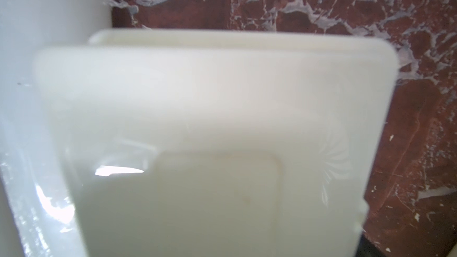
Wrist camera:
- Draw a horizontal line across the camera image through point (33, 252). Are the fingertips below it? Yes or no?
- No.
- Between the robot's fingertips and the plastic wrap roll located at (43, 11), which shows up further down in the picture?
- The robot's fingertips.
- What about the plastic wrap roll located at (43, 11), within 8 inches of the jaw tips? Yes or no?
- Yes.
